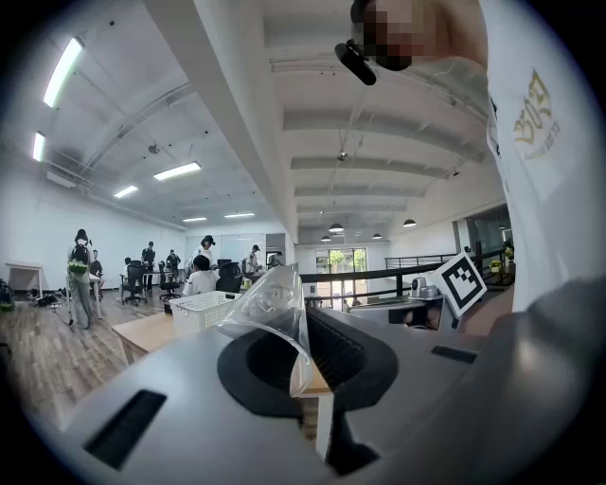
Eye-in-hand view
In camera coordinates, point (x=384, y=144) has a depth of 2.86 metres.
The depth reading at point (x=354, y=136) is 2.56 metres.
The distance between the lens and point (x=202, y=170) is 3.28 metres.
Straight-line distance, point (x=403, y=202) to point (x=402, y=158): 3.01 metres.
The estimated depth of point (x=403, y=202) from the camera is 5.67 metres.
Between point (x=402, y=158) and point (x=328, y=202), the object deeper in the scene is point (x=328, y=202).
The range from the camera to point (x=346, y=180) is 4.48 metres.
